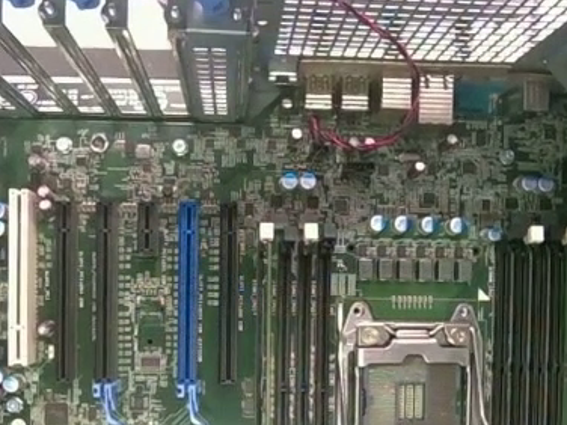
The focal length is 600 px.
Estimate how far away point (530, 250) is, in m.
0.312
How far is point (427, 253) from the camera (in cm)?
31.2
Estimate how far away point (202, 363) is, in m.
0.308
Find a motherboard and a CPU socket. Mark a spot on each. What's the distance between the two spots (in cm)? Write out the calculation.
Motherboard: pixel (254, 314), depth: about 30.9 cm
CPU socket: pixel (410, 416), depth: about 31.2 cm
Offset across the image: about 9.9 cm
Depth offset = 31.2 - 30.9 = 0.3 cm
Straight-line distance = sqrt(offset across the image^2 + depth offset^2) = sqrt(9.9^2 + 0.3^2) = 9.9 cm
